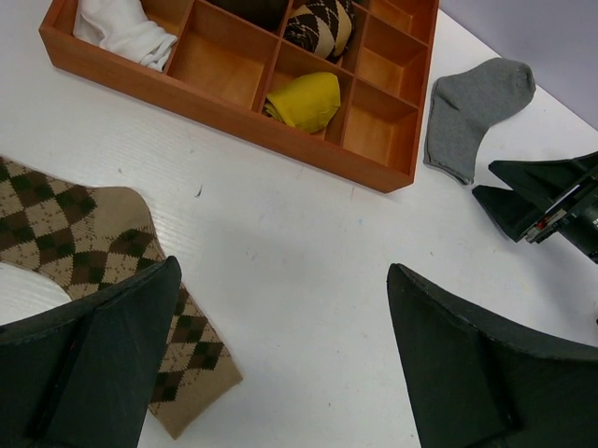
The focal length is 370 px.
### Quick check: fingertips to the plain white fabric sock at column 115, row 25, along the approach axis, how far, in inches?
8.9 inches

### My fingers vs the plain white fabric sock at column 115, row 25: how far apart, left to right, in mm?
left: 144 millimetres

